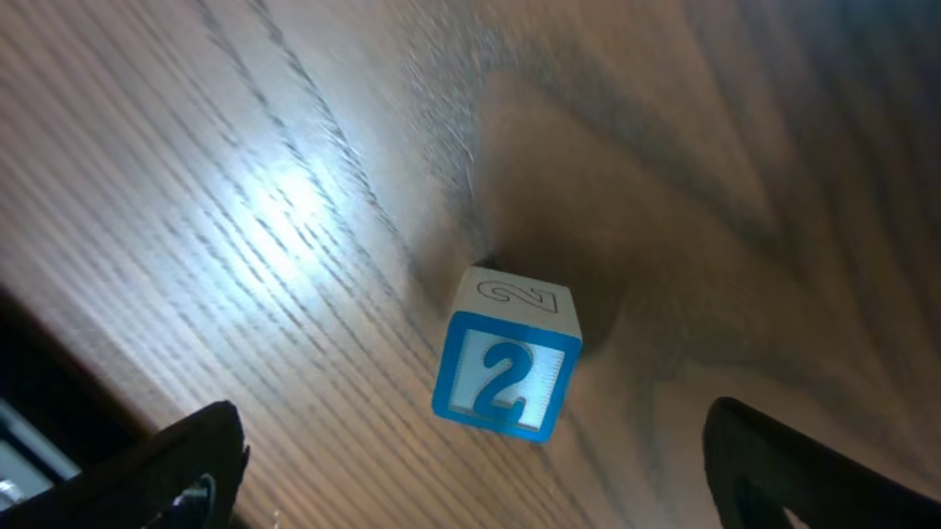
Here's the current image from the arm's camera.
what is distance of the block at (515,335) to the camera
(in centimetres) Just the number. 10.4
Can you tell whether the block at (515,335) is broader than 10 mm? Yes
